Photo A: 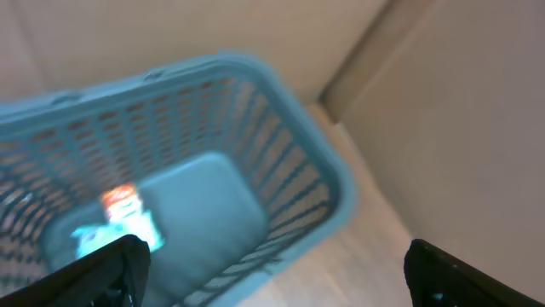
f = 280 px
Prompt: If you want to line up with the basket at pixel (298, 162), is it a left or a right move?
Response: Right

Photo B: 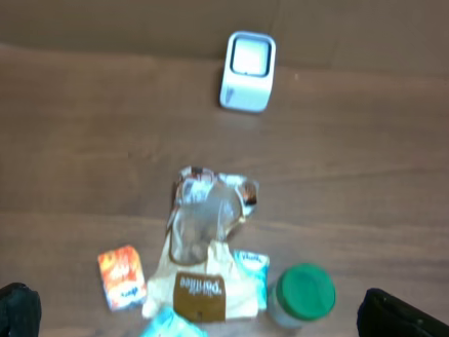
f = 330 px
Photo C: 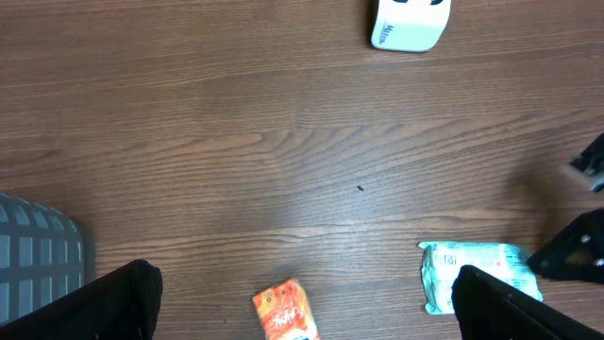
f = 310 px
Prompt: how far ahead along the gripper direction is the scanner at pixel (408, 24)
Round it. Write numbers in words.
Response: Thirty-six centimetres

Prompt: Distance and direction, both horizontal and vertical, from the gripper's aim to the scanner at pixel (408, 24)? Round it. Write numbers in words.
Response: Right by thirteen centimetres, up by seven centimetres

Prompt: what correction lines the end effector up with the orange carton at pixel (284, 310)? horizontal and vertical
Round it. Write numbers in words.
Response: Left by two centimetres, down by twenty centimetres

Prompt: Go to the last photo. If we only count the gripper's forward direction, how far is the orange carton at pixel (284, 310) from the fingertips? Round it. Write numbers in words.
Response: Fifteen centimetres

